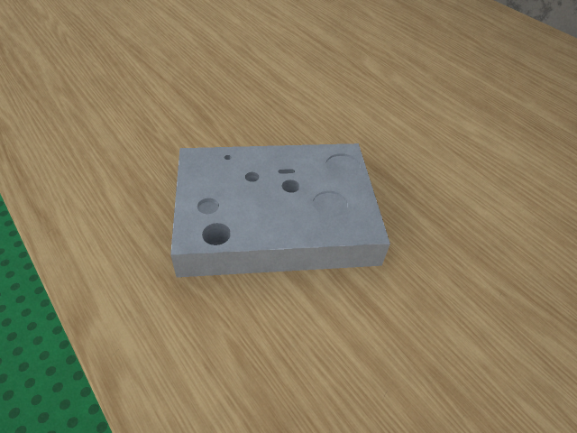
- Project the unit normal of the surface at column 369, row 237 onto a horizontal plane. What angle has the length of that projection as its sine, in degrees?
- 0 deg
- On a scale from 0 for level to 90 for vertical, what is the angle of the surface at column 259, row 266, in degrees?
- 90 deg
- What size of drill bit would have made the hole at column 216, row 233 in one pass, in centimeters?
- 2.7 cm
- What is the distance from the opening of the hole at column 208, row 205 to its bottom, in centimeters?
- 0.6 cm
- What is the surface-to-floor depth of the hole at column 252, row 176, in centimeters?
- 1.0 cm
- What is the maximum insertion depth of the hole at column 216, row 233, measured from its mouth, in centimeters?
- 3.1 cm
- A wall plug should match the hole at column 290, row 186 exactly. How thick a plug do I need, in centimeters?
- 1.9 cm
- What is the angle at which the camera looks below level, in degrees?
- 49 deg
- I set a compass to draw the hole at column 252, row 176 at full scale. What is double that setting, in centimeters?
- 1.5 cm
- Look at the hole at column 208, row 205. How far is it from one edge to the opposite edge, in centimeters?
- 2.2 cm
